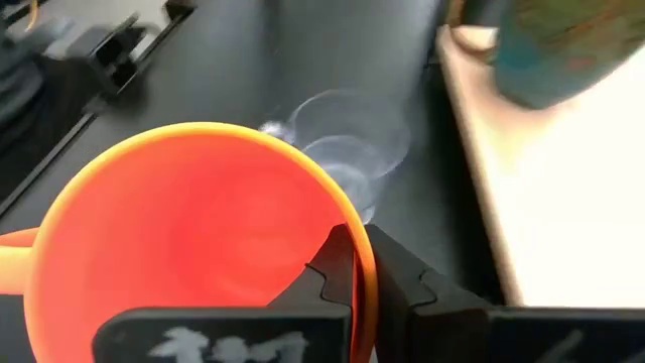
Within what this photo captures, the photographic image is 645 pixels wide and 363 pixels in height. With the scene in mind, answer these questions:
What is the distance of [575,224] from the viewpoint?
0.737 ft

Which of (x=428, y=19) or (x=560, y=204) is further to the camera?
(x=428, y=19)

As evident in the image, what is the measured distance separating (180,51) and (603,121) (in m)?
0.424

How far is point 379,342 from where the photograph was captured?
7.9 centimetres

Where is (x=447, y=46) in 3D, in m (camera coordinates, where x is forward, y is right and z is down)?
(0.325, 0.125, -0.137)

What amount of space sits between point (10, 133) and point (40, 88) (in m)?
0.111

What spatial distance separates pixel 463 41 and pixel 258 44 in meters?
0.227

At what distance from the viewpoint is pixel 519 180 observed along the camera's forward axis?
24.1cm

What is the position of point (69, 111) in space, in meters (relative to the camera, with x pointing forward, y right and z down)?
(0.594, -0.470, -0.133)

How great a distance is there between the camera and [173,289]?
0.118 metres

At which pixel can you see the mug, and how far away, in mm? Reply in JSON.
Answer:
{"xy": [202, 232], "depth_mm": 126}

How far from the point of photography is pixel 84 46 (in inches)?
11.02

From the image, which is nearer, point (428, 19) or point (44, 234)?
point (44, 234)

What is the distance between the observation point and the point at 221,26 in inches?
15.45

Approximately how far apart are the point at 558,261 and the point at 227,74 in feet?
1.102

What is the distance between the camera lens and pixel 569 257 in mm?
210

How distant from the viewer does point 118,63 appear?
304 mm

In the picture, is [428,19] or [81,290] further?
[428,19]
